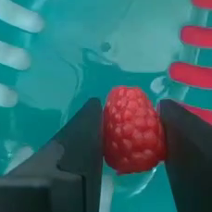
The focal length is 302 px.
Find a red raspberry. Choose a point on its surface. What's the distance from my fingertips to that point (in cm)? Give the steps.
Where the fingertips would meet: pixel (125, 116), depth ≈ 10.9 cm
Red raspberry: pixel (131, 130), depth ≈ 9.9 cm
Ahead = object depth - fingertip depth = 9.9 - 10.9 = -1.0 cm
Right of the fingertips ≈ 0.1 cm
Down from the fingertips ≈ 0.3 cm
Distance = √(ahead² + right² + down²) = √((-1.0)² + 0.1² + 0.3²) = 1.0 cm
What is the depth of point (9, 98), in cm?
19.9
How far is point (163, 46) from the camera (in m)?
0.203
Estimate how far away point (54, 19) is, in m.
0.205
